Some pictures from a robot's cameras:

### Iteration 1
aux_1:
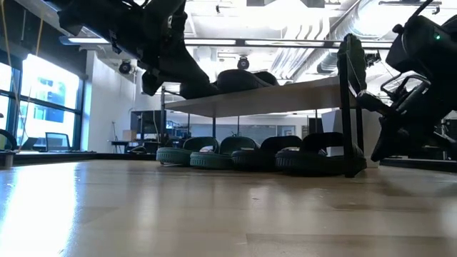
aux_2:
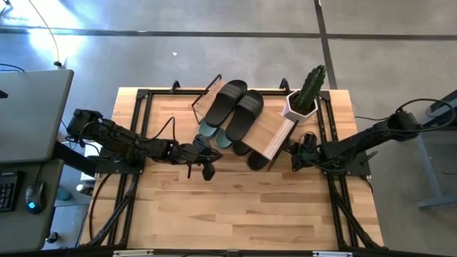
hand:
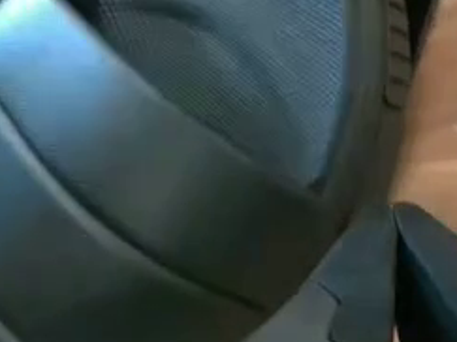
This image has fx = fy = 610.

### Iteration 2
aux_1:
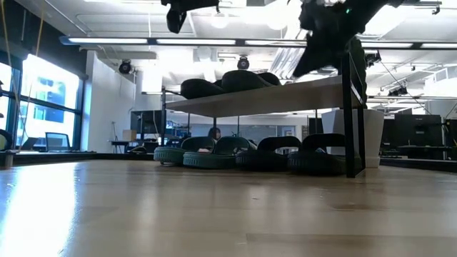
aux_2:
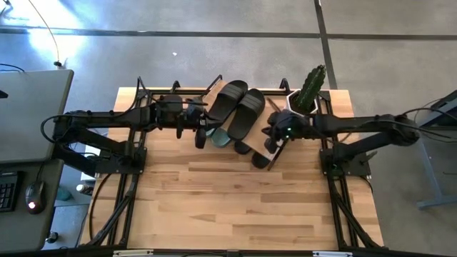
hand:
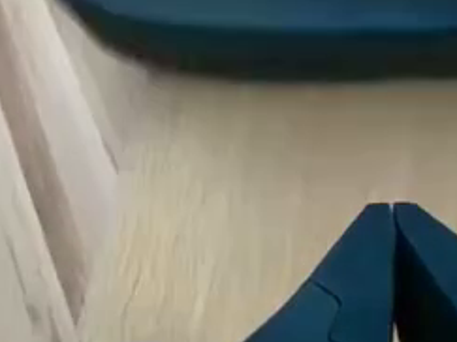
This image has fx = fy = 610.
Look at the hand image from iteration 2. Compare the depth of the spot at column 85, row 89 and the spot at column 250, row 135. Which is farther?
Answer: spot at column 85, row 89
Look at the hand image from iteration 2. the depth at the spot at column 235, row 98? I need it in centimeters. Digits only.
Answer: 17.1
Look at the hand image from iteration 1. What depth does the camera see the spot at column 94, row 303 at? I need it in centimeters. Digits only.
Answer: 11.4
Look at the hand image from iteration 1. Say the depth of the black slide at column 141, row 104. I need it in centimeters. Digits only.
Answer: 11.0
